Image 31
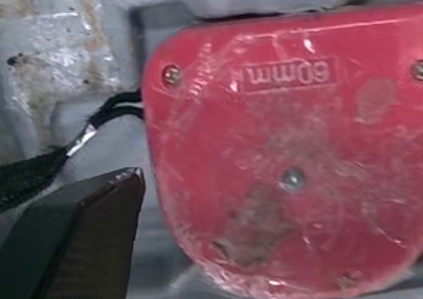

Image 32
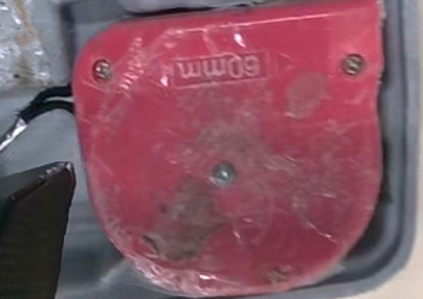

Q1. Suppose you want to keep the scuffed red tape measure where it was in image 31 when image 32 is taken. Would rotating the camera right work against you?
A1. yes

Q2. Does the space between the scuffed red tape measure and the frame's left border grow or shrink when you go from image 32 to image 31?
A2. grow

